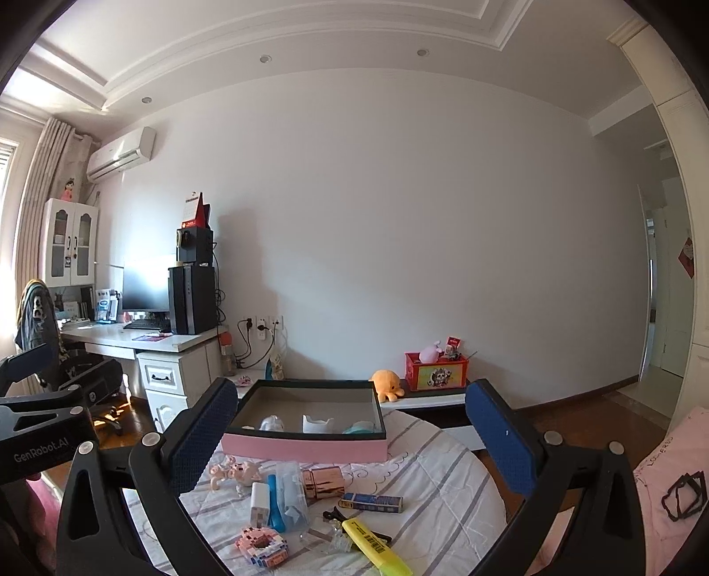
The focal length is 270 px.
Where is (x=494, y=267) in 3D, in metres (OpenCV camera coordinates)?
(0.925, -0.228, 1.560)

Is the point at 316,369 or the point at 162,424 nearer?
the point at 162,424

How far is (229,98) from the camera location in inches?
59.43

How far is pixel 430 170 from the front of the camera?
152.9 cm

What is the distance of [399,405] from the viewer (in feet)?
4.108

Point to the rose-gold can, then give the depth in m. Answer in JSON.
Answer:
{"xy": [323, 483], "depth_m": 0.305}

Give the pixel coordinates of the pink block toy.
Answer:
(262, 546)

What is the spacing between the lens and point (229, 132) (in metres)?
1.530

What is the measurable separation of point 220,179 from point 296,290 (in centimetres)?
93.7

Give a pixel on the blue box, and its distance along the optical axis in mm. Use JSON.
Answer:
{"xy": [371, 503], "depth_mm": 282}

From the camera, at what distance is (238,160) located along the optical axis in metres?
1.542

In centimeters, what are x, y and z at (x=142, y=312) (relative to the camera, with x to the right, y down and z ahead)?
(-145.8, 6.3, 152.0)

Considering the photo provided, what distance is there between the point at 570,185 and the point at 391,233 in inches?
63.41

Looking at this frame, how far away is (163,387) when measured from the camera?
107.6 cm

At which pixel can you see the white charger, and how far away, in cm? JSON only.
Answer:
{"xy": [259, 503], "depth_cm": 25.0}

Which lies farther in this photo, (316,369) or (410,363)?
(316,369)

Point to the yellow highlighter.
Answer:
(377, 550)

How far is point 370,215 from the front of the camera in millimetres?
1553

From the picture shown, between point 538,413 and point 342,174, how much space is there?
2.218m

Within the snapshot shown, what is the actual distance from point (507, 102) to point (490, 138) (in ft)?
1.641

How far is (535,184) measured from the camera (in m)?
1.514

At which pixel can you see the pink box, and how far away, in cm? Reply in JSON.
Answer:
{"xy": [306, 445], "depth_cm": 39.0}
